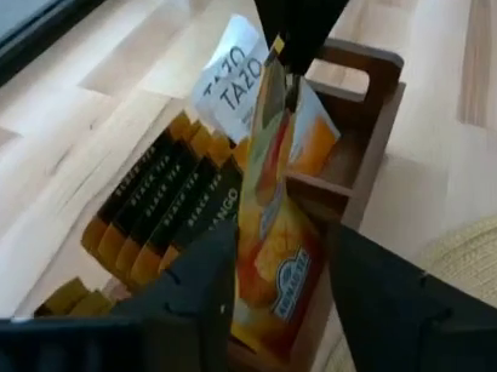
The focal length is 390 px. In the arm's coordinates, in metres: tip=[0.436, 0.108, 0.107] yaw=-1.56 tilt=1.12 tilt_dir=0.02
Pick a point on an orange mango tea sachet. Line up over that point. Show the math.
Orange mango tea sachet: at (273, 251)
Going straight down, the gripper lands at: (279, 331)
Gap right in the picture ≈ -0.002 m
Gap up in the picture ≈ 0.028 m
Picture right, in the arm's axes = (cos(yaw), sin(yaw)) = (cos(-1.56), sin(-1.56)) = (0.011, -1.000)
Picture up, in the arm's axes = (-sin(yaw), cos(yaw)) = (1.000, 0.011)
Move = gap right × picture right + gap up × picture up = -0.002 × (0.011, -1.000) + 0.028 × (1.000, 0.011) = (0.028, 0.002) m
New position = tip + move = (0.436, 0.108) + (0.028, 0.002) = (0.464, 0.110) m
Length of the move = √(0.028² + 0.002²) = 0.028 m
Lined up before moving (within 0.02 m)? 0.028 ≥ 0.02, so no
